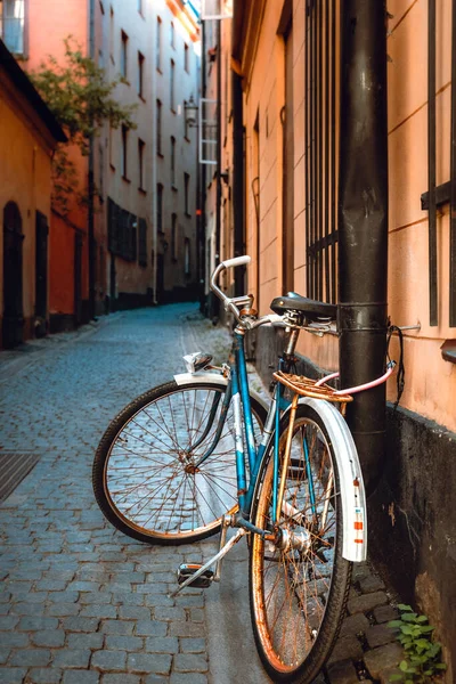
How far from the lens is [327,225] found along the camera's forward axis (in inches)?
167

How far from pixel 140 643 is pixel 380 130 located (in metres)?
1.95

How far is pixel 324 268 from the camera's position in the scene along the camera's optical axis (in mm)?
4539

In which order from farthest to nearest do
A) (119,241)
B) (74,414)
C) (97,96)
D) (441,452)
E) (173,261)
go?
(173,261) > (119,241) > (97,96) > (74,414) > (441,452)

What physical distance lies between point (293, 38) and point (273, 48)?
1.61 metres

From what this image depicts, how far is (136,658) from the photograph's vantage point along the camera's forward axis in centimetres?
254

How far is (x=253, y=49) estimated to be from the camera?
10148 millimetres

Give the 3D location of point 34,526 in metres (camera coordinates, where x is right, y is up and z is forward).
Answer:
(-0.96, -0.91, 3.87)

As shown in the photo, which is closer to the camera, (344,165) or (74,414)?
(344,165)

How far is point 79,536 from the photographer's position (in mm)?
3725

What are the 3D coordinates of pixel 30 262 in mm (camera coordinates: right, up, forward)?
(-3712, 1487, 14641)

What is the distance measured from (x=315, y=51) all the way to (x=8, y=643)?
357 cm

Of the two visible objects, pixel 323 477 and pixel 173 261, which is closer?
pixel 323 477

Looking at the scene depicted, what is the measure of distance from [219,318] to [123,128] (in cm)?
1093

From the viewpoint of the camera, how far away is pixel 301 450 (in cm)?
266

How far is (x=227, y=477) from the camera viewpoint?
138 inches

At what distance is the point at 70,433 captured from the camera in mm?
6094

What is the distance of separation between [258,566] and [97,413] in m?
4.43

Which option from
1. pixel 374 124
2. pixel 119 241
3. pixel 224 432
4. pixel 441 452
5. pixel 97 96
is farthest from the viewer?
pixel 119 241

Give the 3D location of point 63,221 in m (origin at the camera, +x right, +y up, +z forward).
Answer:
(-3.78, 2.76, 17.92)

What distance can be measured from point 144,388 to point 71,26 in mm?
14781

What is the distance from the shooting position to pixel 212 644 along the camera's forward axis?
2.67 m

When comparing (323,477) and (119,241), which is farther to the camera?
(119,241)
